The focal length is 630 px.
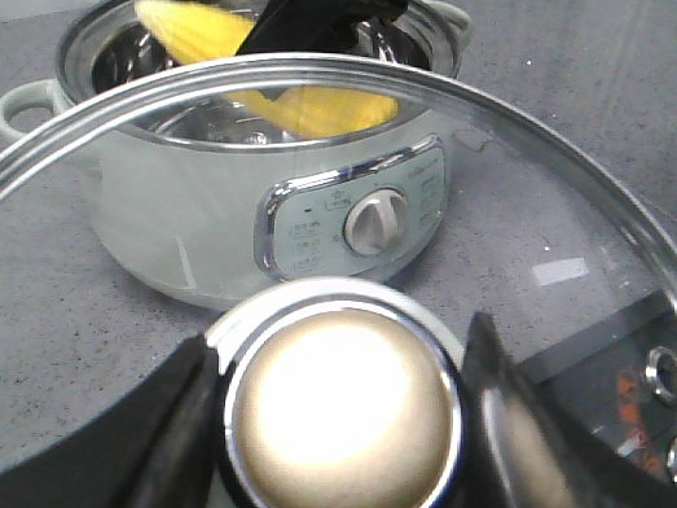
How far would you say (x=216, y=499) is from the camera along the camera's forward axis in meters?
0.11

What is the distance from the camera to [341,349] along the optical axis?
0.367ft

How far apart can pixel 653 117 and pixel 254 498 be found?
0.59 m

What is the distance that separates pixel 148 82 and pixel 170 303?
0.807ft

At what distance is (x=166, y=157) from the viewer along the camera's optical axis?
1.032ft

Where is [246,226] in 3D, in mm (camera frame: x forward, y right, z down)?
(331, -48, -14)

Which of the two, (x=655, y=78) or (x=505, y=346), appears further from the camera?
(x=655, y=78)

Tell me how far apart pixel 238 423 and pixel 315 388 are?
0.01 m

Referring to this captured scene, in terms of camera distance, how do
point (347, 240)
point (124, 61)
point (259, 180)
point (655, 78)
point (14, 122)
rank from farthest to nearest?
point (655, 78) > point (14, 122) > point (124, 61) > point (347, 240) > point (259, 180)

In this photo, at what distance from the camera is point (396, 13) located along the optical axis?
1.185ft

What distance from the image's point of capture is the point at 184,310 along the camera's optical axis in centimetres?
40.5

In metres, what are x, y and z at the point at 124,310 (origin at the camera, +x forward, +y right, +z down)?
(0.404, -0.134, 0.035)

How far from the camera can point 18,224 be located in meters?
0.47

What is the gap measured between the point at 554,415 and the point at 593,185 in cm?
12.1

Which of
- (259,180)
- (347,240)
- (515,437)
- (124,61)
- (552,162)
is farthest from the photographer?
(124,61)

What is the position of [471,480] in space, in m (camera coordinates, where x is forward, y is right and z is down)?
(0.105, 0.022, 0.037)

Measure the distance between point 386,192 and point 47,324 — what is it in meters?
0.23

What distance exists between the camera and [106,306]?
407 mm

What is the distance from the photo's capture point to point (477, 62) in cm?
66.4

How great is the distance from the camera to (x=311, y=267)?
34.7 centimetres

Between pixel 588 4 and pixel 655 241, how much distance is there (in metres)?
0.71

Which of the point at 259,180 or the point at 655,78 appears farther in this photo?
the point at 655,78

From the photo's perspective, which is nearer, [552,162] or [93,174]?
[552,162]
